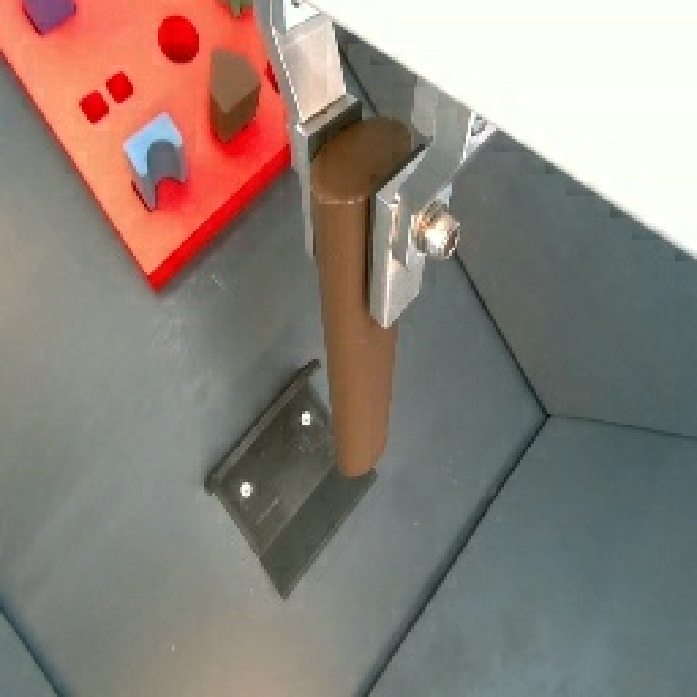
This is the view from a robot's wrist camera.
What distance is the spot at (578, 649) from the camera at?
14.0 in

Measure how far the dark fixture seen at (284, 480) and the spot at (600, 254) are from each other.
14.3 in

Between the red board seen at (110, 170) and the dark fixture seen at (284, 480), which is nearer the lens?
The red board

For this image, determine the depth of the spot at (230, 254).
16.7 in

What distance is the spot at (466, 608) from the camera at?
16.5 in

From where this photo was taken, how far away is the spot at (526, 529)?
17.3 in

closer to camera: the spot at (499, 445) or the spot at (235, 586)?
The spot at (235, 586)

